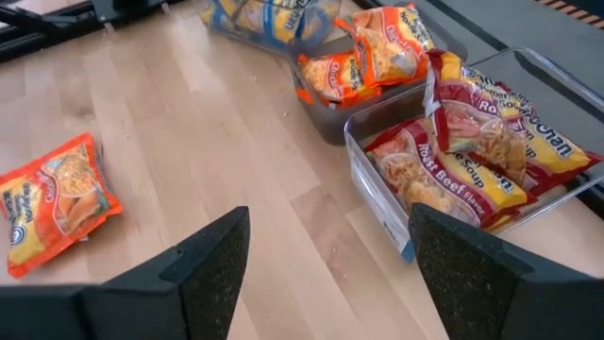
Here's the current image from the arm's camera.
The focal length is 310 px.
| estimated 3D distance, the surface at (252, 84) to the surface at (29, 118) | 0.343 m |
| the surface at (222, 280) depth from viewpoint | 0.078 m |
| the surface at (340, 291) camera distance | 0.315 m |
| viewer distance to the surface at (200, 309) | 0.066 m |
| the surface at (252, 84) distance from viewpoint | 0.472 m |
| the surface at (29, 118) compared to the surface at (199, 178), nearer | the surface at (199, 178) |
